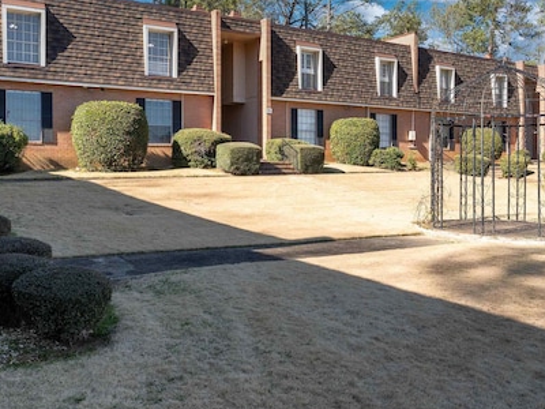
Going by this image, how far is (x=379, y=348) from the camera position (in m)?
4.21

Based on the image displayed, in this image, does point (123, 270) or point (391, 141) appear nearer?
point (123, 270)

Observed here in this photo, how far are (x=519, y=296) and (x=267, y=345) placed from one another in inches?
124

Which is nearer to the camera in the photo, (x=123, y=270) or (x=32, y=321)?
(x=32, y=321)

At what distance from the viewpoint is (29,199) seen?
12.3 meters

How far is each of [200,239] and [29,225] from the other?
3.15 m

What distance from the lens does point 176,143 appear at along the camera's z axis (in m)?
19.9

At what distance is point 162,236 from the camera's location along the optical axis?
9499mm

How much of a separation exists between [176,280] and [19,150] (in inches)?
494

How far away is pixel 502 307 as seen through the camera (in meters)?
5.35

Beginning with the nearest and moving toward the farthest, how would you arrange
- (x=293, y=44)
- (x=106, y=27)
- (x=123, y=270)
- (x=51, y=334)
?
(x=51, y=334) → (x=123, y=270) → (x=106, y=27) → (x=293, y=44)

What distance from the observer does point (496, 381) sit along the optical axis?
3.65m

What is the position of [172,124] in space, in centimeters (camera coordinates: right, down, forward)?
(-391, -313, 2086)

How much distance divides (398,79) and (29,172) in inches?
689

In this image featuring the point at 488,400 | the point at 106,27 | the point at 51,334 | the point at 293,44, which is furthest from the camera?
the point at 293,44

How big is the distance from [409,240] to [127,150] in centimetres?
1088

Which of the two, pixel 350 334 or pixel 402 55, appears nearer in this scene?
pixel 350 334

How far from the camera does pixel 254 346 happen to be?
4221 mm

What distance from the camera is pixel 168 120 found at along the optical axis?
20.8 metres

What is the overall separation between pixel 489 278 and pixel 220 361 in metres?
4.06

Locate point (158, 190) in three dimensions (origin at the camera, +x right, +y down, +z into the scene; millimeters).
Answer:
(-3156, -413, 14978)

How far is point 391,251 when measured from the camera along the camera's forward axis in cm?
840

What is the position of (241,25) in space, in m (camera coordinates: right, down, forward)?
(-1.31, -7.68, 22.44)
